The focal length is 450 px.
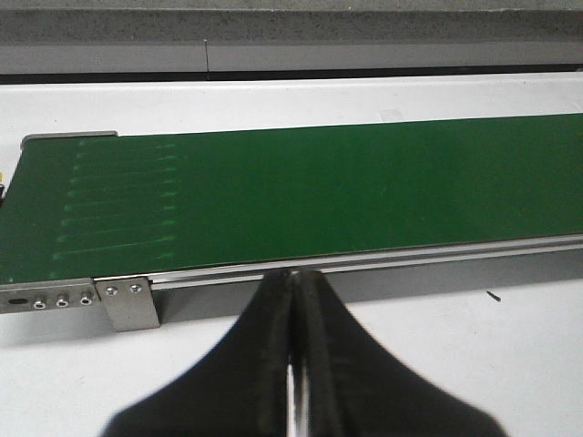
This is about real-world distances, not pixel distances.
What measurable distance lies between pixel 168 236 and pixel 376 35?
0.40 meters

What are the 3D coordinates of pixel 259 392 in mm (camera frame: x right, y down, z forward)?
(-4, 26, 61)

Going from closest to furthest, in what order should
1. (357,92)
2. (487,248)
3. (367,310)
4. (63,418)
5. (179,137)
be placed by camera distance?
1. (63,418)
2. (487,248)
3. (367,310)
4. (179,137)
5. (357,92)

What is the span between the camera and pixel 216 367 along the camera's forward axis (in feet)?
0.23

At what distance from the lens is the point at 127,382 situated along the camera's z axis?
0.33m

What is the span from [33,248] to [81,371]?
0.320 ft

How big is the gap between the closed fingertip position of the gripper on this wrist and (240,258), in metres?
0.21

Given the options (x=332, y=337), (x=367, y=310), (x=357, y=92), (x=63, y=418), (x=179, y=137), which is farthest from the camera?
(x=357, y=92)

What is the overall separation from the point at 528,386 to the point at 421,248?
0.14 meters

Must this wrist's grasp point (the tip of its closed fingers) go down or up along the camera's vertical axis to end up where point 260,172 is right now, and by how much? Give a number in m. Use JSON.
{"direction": "up", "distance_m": 0.057}

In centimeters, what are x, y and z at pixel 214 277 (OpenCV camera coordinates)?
(-5.6, 5.5, 32.3)

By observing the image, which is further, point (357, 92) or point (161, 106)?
point (357, 92)

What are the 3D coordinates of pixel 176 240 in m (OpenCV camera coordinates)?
(-0.085, 0.030, 0.332)

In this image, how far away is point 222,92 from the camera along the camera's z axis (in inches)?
23.11

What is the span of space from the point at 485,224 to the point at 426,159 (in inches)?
3.26

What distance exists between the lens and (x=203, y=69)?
600mm

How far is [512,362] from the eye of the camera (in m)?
0.36

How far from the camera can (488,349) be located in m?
0.37

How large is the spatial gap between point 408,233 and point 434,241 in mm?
20

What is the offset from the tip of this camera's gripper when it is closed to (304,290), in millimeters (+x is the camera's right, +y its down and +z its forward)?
(3, -13, -18)

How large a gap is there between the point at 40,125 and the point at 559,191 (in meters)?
0.54

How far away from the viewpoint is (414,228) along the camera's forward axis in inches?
13.97

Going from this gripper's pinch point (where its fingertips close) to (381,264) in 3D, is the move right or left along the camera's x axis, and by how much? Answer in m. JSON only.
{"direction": "right", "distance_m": 0.069}

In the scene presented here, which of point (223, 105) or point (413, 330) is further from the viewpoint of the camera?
point (223, 105)

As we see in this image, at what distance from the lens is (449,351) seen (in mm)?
365

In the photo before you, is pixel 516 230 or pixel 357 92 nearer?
pixel 516 230

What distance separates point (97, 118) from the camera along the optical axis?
530 mm
